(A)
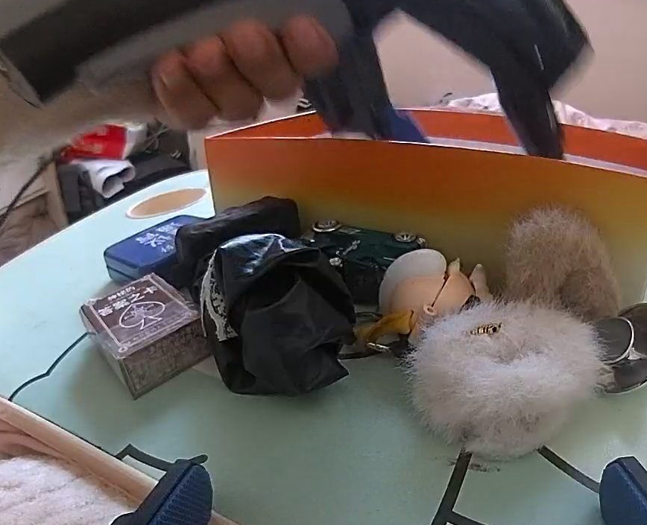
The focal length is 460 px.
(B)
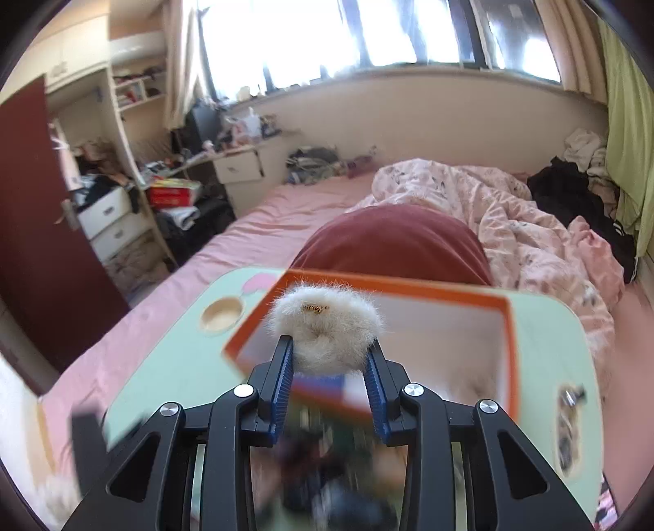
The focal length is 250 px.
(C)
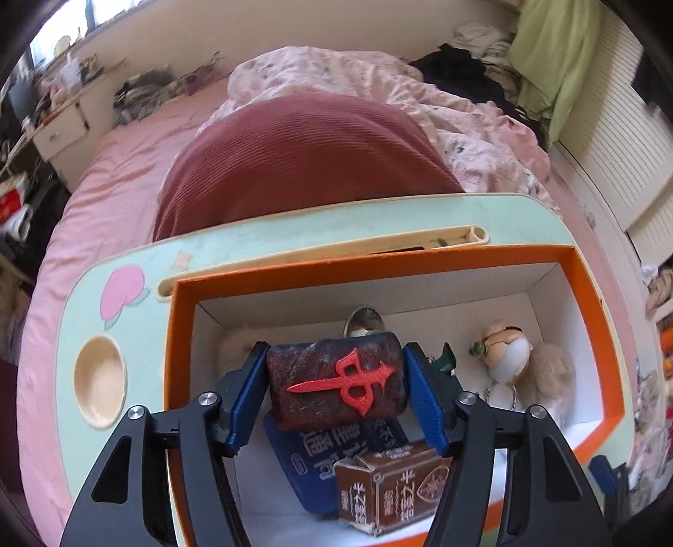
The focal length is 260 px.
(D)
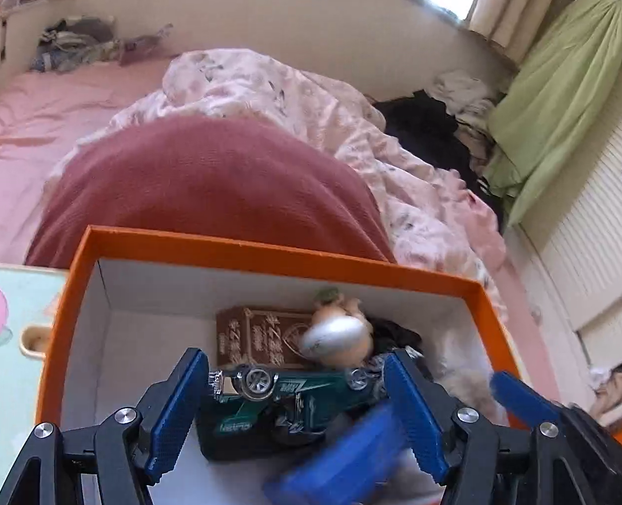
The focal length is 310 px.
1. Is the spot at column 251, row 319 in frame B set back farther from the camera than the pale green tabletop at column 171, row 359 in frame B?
no
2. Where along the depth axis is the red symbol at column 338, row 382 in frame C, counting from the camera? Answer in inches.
3.9 inches
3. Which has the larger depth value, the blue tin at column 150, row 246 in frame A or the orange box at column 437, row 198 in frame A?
the blue tin
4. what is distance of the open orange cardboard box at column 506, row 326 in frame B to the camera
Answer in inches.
7.1 inches
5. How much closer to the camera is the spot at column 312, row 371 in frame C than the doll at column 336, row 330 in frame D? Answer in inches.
1.4 inches
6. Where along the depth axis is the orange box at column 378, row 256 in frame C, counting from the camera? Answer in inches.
4.7 inches
